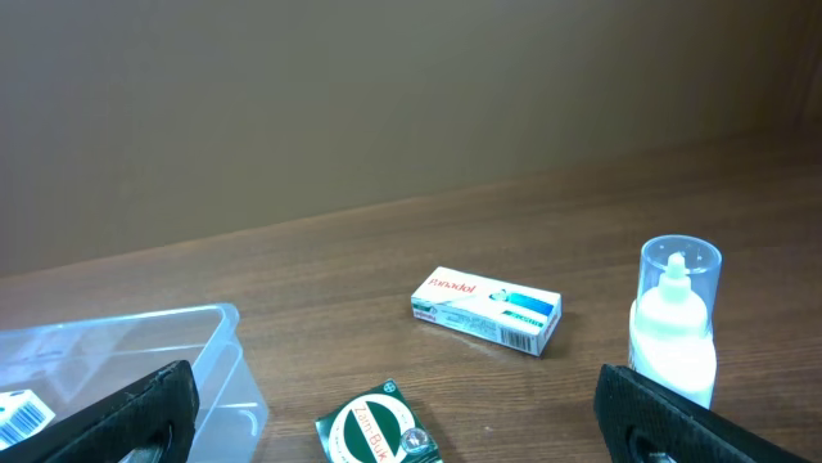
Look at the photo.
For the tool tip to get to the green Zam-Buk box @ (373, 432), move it 2.2 cm left, 15.3 cm down and 11.2 cm forward.
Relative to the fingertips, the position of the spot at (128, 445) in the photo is lower.
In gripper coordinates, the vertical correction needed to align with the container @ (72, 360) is 17.7 cm down.
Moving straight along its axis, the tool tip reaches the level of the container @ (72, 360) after 20.0 cm.
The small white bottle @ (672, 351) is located 14.7 cm from the end effector's fingertips.
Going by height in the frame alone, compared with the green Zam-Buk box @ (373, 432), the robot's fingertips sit higher.
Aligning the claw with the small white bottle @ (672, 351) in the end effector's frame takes 11.6 cm right and 5.3 cm down.
